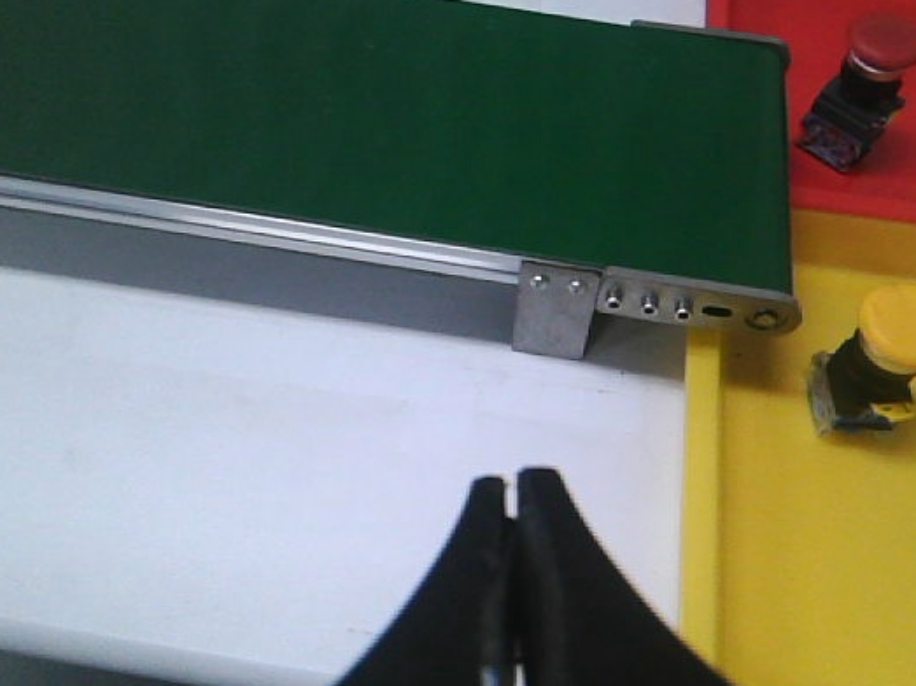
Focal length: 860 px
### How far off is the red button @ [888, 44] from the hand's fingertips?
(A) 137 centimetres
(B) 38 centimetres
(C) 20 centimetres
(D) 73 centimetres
B

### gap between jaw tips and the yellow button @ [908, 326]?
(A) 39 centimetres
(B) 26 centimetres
B

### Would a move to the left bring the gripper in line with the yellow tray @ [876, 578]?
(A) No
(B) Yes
A

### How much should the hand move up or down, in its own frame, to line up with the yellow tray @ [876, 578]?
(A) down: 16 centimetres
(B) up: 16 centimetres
A

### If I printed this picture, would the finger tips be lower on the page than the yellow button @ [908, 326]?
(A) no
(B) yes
B

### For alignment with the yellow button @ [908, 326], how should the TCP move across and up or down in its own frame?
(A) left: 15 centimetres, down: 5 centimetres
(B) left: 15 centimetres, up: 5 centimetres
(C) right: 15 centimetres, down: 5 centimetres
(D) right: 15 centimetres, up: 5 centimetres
C

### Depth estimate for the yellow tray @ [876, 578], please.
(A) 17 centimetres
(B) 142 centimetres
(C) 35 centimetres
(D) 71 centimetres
C

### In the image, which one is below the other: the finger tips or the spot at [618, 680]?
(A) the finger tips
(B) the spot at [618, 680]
B

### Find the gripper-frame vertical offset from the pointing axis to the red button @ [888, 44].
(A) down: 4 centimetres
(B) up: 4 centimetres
B

